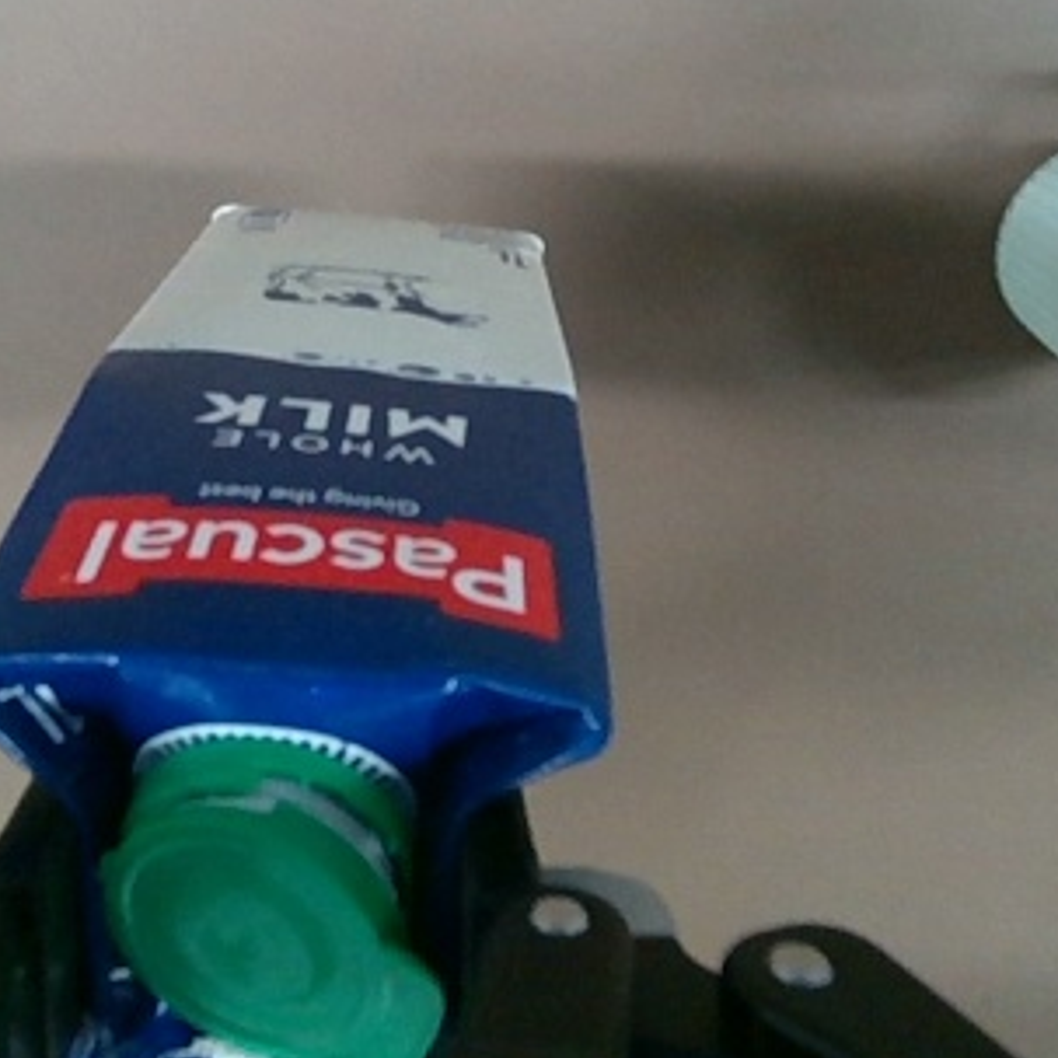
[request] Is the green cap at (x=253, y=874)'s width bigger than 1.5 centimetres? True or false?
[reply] True.
